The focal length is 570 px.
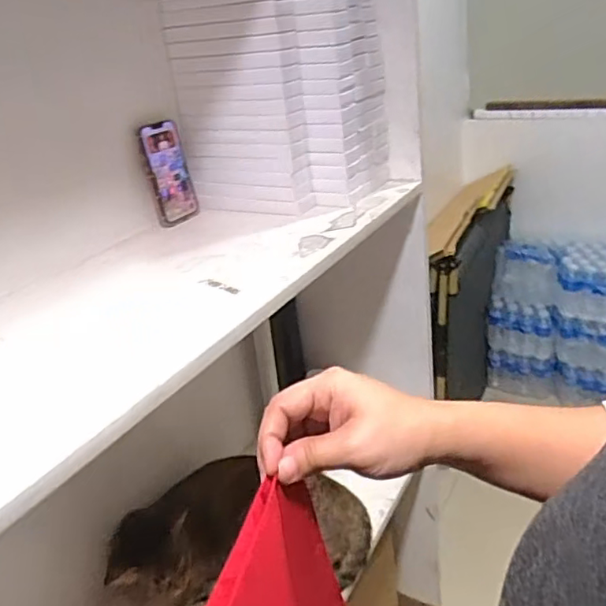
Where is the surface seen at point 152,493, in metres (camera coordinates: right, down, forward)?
(-0.249, 0.309, 0.988)

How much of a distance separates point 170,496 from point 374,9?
776 mm

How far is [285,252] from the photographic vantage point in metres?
0.708

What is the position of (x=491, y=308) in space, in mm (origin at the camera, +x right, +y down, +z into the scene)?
(656, 11, 1995)

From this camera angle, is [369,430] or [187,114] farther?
[187,114]

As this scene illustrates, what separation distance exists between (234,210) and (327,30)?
0.994ft

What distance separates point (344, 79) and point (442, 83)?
4.421 feet

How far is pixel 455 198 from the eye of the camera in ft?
6.840

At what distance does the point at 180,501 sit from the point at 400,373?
57.0 centimetres

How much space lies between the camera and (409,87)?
89.1 cm

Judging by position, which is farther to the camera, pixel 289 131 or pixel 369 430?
pixel 289 131

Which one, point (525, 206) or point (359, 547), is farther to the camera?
point (525, 206)

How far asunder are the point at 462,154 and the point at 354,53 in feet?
4.522

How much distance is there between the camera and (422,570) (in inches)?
52.79

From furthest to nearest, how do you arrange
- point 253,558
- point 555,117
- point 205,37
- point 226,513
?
point 555,117, point 226,513, point 205,37, point 253,558

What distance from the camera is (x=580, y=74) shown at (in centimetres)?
191.1

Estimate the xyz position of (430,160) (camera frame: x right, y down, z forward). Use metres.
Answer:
(0.465, -0.524, 2.017)

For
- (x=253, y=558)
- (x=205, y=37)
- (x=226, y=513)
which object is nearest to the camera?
(x=253, y=558)

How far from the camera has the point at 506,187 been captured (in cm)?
188.9

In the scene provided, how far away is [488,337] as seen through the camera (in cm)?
208.2

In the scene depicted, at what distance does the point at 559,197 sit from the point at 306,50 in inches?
60.56

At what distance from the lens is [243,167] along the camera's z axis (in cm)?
82.9

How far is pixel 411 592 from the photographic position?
4.391ft
